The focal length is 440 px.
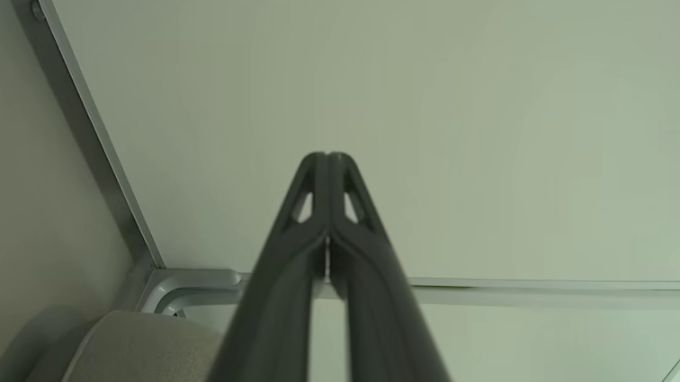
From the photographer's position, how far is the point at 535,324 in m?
0.950

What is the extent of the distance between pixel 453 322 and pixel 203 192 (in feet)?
1.912

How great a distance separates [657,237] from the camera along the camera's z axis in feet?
2.549

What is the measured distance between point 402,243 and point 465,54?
1.259 ft

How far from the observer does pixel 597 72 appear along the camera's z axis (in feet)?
1.888

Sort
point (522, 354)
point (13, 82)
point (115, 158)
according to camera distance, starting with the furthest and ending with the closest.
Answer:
point (522, 354) > point (115, 158) > point (13, 82)

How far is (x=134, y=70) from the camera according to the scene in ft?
2.024

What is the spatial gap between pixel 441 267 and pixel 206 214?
459mm

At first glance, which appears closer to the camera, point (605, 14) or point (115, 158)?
point (605, 14)

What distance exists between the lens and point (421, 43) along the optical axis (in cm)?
56.8

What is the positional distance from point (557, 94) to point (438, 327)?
56.9 centimetres

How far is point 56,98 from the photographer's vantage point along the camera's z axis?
682 millimetres

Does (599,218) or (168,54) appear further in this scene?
(599,218)

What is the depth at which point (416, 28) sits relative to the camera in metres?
0.554

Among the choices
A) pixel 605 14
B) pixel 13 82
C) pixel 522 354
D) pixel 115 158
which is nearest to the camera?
pixel 605 14

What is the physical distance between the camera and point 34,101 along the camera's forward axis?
63.2 centimetres

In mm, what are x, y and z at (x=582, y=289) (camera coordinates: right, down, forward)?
(472, 190, 890)

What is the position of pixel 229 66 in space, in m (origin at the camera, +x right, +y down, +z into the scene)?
(-0.156, -0.180, 0.605)

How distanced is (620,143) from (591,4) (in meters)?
0.231

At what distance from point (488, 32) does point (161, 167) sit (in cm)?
55.9

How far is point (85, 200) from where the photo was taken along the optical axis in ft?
2.534

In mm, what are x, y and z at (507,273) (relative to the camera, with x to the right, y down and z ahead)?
(323, 156, 876)

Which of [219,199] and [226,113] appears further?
[219,199]
